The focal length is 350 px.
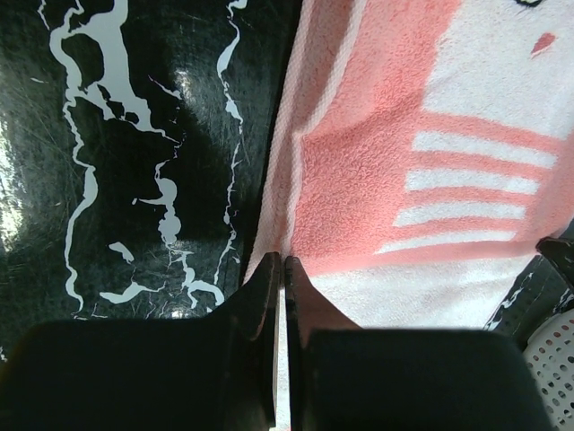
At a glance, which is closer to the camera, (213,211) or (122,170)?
(122,170)

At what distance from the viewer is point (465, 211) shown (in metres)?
0.21

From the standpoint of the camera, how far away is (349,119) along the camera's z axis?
149mm

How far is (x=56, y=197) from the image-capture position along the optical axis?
0.376ft

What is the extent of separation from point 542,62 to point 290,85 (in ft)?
0.46

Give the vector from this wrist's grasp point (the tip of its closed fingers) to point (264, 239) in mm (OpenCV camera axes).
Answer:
(-9, -10, 10)

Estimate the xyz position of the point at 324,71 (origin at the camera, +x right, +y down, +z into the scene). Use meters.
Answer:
(0.014, -0.056, 0.133)

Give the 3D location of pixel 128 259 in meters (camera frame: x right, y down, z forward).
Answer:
(-0.062, 0.016, 0.136)

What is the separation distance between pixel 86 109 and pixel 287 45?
0.07 m

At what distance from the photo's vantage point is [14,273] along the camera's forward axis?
120mm

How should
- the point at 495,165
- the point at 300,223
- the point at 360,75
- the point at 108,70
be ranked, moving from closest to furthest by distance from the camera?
1. the point at 108,70
2. the point at 360,75
3. the point at 300,223
4. the point at 495,165

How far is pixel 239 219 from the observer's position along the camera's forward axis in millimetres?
149

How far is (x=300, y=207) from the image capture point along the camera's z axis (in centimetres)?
15.9

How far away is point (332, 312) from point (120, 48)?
9.7 centimetres

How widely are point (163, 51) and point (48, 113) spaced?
0.04 m

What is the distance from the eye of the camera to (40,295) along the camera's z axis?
0.13 metres

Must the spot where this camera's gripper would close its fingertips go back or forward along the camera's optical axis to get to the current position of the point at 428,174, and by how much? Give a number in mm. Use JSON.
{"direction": "forward", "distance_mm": 35}

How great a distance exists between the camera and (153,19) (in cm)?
10.3

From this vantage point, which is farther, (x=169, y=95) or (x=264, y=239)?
(x=264, y=239)

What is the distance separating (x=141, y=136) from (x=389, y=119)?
105 mm

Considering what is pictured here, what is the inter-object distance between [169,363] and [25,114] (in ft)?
0.34

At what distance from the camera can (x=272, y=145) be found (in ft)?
0.46

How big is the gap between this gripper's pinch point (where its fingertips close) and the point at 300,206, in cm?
2.7

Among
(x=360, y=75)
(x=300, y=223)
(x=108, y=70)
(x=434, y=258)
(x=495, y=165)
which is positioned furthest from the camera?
(x=434, y=258)

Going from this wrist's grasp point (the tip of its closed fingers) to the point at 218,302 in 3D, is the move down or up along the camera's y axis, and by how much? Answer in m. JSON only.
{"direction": "down", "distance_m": 0.020}

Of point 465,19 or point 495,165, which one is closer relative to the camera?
point 465,19

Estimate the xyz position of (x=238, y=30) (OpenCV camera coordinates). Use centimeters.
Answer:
(-1.6, -6.2, 11.4)
